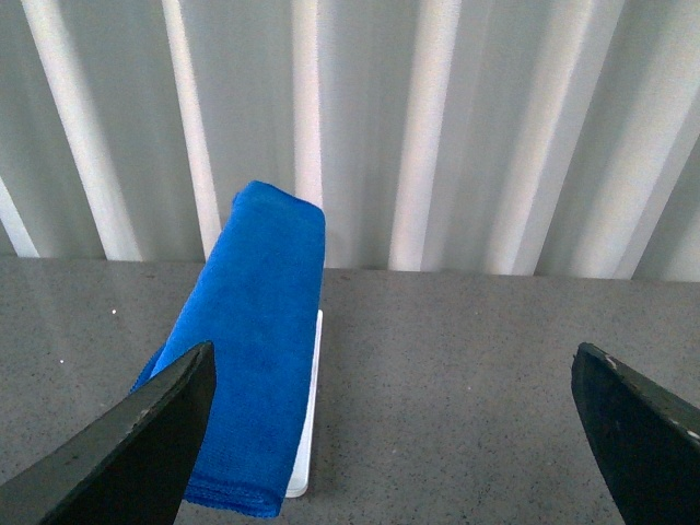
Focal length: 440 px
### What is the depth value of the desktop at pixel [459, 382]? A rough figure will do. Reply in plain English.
The depth of the desktop at pixel [459, 382] is 49 cm.

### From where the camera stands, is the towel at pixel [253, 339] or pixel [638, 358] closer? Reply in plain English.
Looking at the towel at pixel [253, 339] and pixel [638, 358], the camera sits closer to the towel at pixel [253, 339].

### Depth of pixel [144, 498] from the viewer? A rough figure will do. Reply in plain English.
Pixel [144, 498] lies at roughly 7 cm from the camera.

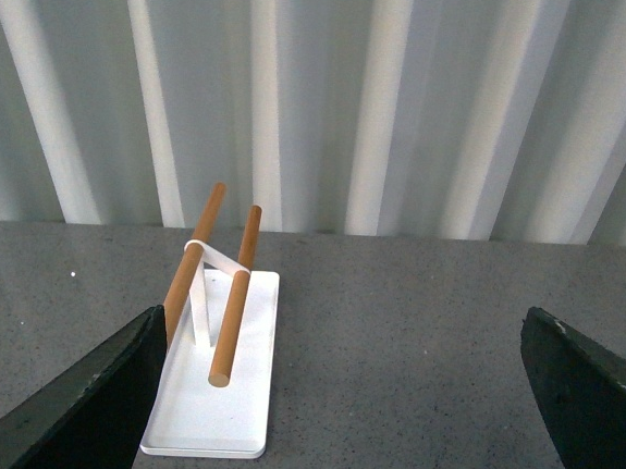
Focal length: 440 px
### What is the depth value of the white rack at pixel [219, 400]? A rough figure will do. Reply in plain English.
The depth of the white rack at pixel [219, 400] is 41 cm.

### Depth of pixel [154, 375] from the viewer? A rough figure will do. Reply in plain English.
Pixel [154, 375] lies at roughly 9 cm from the camera.

